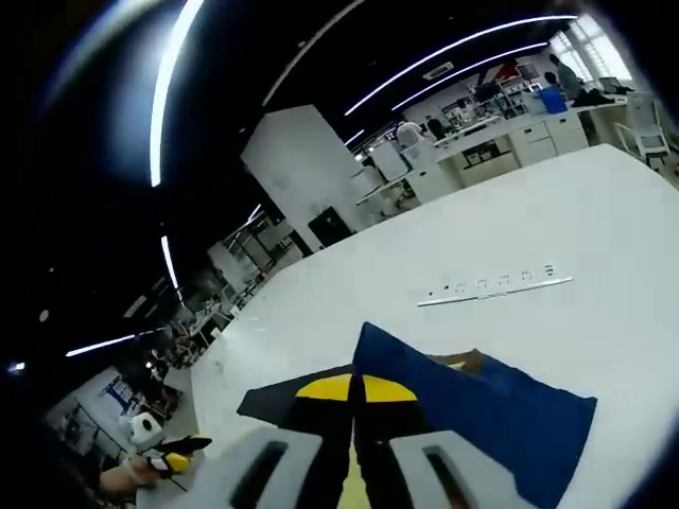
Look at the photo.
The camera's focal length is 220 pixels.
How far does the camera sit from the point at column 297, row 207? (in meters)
2.98 meters
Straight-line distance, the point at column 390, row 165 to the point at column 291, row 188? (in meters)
1.42 meters
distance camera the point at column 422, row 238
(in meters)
0.66 meters
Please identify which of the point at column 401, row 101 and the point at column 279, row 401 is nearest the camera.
The point at column 279, row 401
